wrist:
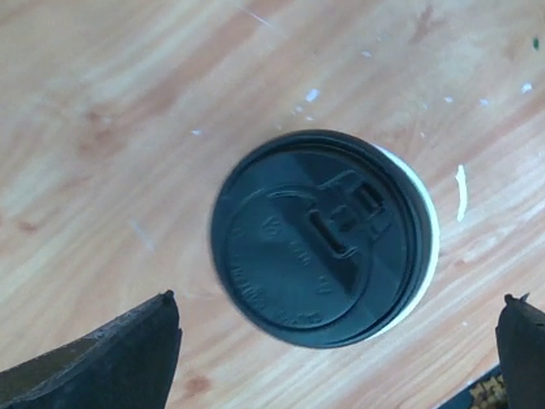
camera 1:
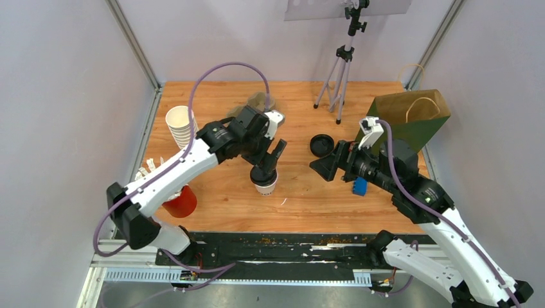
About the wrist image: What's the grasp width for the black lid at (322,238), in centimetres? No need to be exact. 9 centimetres.
